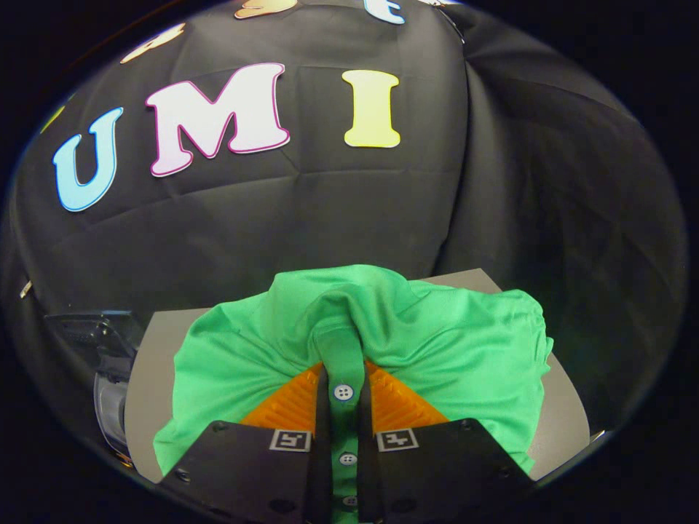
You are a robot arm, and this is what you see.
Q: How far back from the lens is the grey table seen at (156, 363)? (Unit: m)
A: It's roughly 0.147 m from the lens.
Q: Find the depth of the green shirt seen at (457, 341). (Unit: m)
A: It's roughly 0.142 m from the lens.
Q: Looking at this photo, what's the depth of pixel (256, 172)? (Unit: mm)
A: It's roughly 524 mm from the lens.
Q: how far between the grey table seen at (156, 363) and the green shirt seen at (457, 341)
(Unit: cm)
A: Roughly 25.9 cm in a straight line.
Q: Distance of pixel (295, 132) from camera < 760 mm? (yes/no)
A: Yes.
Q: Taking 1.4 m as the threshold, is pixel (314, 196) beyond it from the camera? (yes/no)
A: No.
